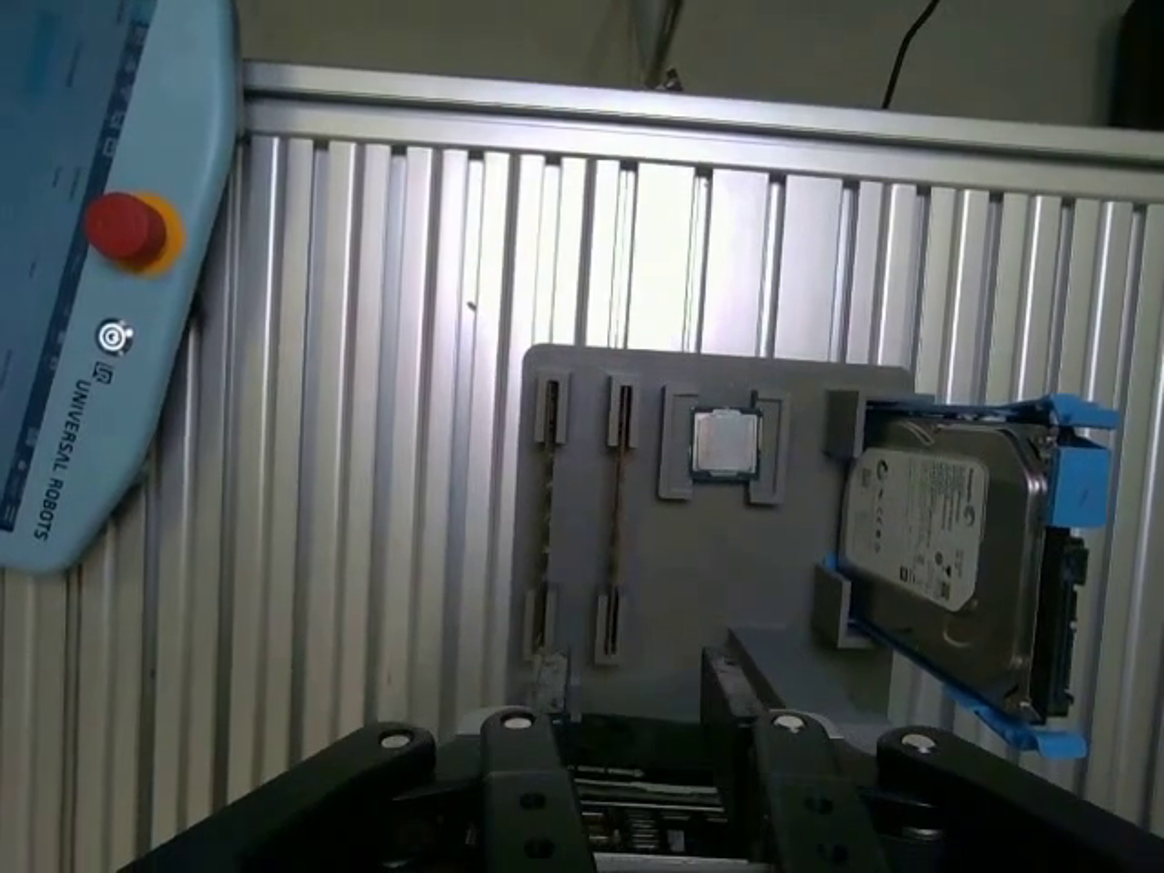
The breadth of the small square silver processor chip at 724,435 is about three centimetres.
